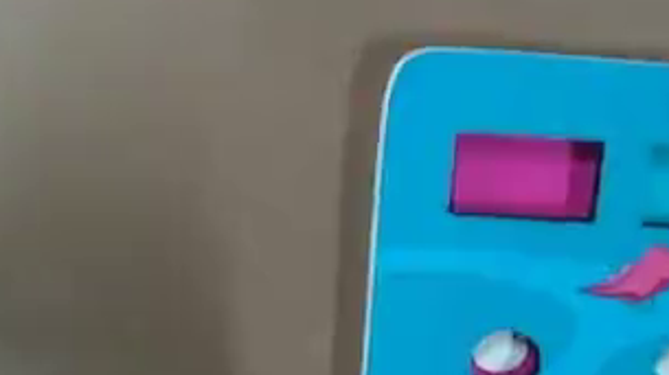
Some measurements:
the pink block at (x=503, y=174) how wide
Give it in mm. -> About 13mm across.
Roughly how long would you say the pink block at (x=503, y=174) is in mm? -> I make the pink block at (x=503, y=174) about 24mm.
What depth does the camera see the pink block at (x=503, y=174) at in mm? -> 140mm.
